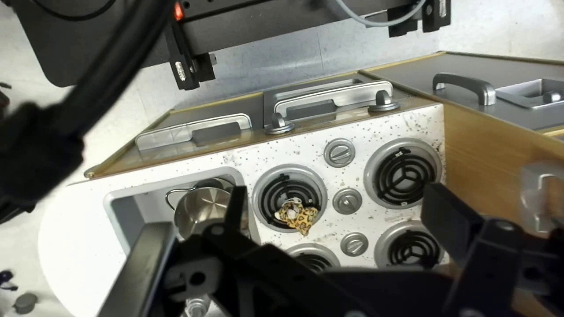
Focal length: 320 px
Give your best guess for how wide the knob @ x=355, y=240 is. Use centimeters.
Maybe 5.1 centimeters.

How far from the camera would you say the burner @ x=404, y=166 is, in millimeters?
I'd estimate 545 millimeters.

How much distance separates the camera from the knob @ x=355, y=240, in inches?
Maybe 23.2 inches.

